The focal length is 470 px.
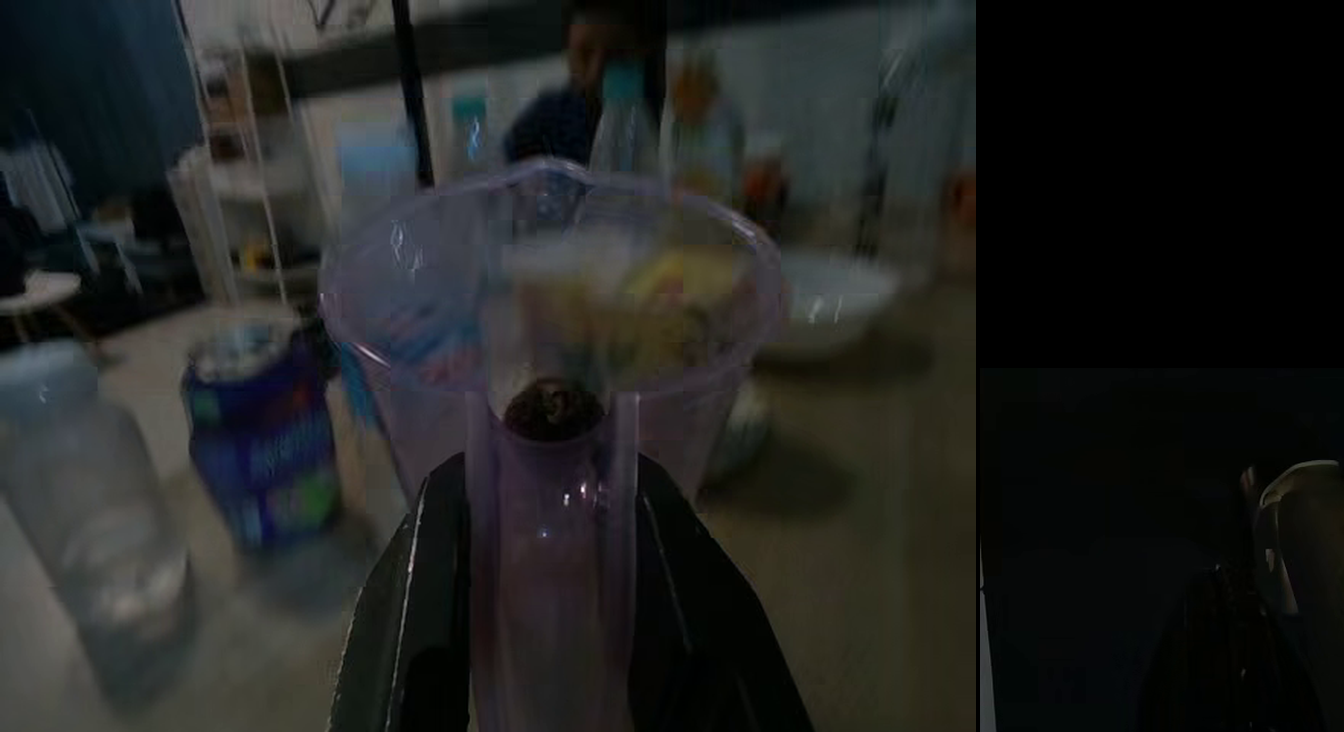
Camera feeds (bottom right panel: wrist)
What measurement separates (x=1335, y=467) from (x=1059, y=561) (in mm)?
454

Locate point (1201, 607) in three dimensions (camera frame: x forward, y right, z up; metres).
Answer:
(0.085, 0.007, -0.010)

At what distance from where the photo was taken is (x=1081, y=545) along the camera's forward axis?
2.141 feet

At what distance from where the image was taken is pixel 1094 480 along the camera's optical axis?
63.4cm

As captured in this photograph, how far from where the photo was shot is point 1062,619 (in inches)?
26.54

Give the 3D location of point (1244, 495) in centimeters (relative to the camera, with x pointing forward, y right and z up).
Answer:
(63.7, 11.5, 7.7)

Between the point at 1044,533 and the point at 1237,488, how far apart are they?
0.274 meters

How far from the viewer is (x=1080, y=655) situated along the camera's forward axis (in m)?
0.685

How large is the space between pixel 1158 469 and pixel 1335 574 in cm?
51.5

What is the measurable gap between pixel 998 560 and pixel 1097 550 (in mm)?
136

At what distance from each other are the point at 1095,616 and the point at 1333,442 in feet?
1.358

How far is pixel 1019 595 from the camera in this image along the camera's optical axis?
0.665 m

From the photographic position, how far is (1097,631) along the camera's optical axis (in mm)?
679

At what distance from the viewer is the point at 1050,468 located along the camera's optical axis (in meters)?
0.629

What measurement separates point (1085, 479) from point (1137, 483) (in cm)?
7.1

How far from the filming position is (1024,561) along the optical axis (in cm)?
65.5

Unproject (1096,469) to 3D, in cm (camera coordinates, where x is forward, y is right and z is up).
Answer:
(63.1, -8.8, 10.9)

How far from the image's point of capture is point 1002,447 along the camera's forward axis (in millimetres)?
620
